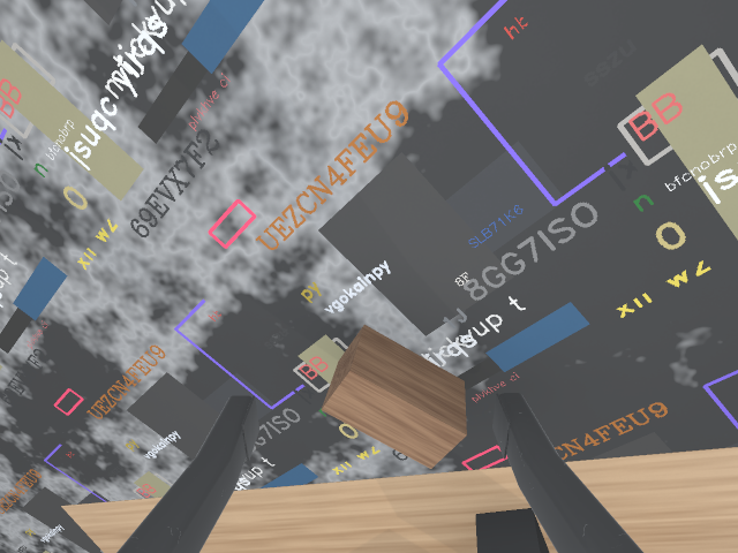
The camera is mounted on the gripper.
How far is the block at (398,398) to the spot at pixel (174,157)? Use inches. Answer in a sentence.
Measured in 3D, the distance from the block at (398,398) to the spot at pixel (174,157) is 4.6 in.
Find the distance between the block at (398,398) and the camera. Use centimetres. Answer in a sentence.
Looking through the camera, the block at (398,398) is about 15.4 cm away.
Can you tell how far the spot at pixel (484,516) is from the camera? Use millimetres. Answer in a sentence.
Relative to the camera, the spot at pixel (484,516) sits at a depth of 215 mm.
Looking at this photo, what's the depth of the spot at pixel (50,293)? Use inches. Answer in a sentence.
The distance from the camera to the spot at pixel (50,293) is 7.8 in.
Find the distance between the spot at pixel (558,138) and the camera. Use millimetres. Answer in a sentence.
From where the picture was taken, the spot at pixel (558,138) is about 133 mm away.
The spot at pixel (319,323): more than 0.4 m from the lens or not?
No
